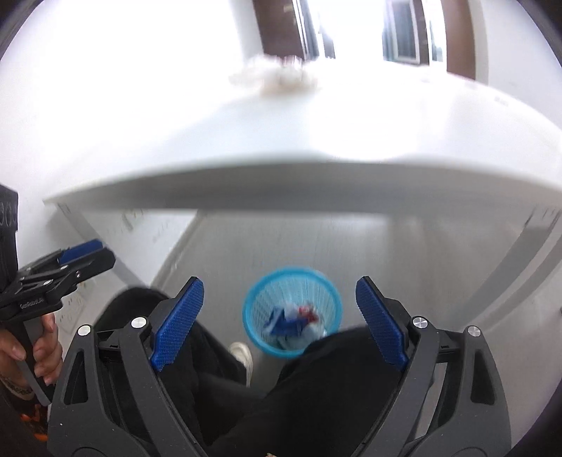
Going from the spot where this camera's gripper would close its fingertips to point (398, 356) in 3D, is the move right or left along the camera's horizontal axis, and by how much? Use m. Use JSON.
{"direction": "right", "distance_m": 0.043}

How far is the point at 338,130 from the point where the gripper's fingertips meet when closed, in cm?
11.1

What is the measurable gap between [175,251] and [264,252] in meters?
0.488

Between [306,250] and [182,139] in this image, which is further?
[306,250]

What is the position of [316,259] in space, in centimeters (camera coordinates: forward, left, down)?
(94.0, -16.3, 16.4)

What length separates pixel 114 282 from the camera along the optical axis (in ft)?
2.180

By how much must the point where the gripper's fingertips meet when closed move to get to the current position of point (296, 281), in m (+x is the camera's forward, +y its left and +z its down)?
(0.526, -0.051, 0.149)

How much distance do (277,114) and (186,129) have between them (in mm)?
122

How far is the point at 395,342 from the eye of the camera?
2.56 inches

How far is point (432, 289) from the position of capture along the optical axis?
69.5cm

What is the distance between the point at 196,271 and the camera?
1005 mm

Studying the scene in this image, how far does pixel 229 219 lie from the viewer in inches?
49.42

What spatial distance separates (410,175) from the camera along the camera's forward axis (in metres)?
0.107

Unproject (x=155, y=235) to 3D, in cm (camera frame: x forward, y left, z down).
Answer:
(92.6, 60.2, 6.6)

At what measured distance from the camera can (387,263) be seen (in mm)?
841

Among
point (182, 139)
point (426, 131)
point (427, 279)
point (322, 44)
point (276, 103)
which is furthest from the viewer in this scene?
point (322, 44)

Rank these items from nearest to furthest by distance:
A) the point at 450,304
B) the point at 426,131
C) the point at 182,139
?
1. the point at 426,131
2. the point at 182,139
3. the point at 450,304

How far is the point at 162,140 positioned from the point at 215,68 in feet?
4.667

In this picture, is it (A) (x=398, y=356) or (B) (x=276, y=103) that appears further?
(B) (x=276, y=103)

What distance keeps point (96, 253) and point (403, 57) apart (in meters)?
3.521

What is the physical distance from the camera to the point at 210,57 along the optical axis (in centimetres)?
112.3

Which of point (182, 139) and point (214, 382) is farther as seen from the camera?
point (214, 382)

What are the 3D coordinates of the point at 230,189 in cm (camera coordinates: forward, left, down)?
(14.9, 3.5, -2.3)

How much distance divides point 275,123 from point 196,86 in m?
1.281

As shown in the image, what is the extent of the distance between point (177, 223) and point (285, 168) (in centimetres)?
110.3

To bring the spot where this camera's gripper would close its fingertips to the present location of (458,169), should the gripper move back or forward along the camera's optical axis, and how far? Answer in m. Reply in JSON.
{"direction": "back", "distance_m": 0.037}

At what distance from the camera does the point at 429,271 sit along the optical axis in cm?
75.6
